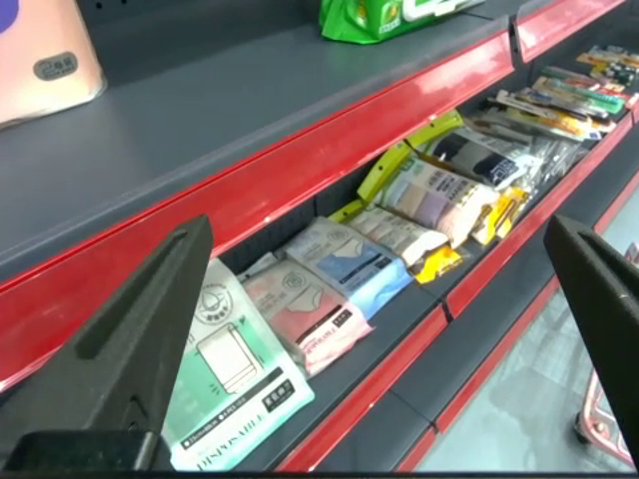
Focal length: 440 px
Depth reading at pixel (123,123) (m)?
Answer: approx. 0.290 metres
camera to pixel (77,262) distance pls
Answer in m.
Answer: approx. 0.212 metres
How far away does pixel (232,441) sit from the point where this was shot (m)?
Answer: approx. 0.513 metres
Work out how far pixel (409,354) is from pixel (77,262). Answer in m.
Answer: approx. 0.537 metres
Report the depth value at pixel (519,57). Answer in m.
Answer: approx. 0.425 metres
Is pixel (416,20) farther from the camera than pixel (409,354), or is it the other way around?
Answer: pixel (409,354)
